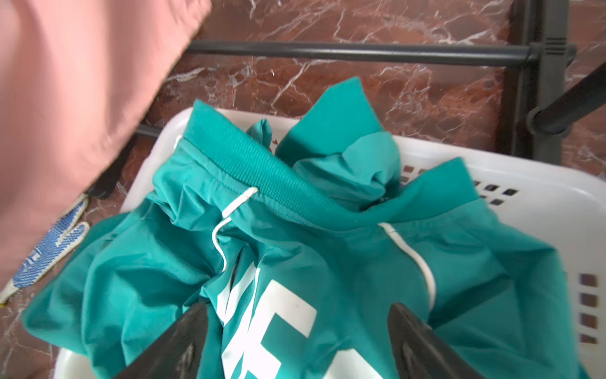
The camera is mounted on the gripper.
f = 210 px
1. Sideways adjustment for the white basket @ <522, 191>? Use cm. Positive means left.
-14.5
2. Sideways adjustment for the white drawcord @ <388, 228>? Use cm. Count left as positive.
-6.0
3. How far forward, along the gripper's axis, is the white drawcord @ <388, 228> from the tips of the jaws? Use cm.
5.4
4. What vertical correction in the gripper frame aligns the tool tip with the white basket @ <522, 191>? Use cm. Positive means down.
-2.6
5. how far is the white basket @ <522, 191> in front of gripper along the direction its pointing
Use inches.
2.4
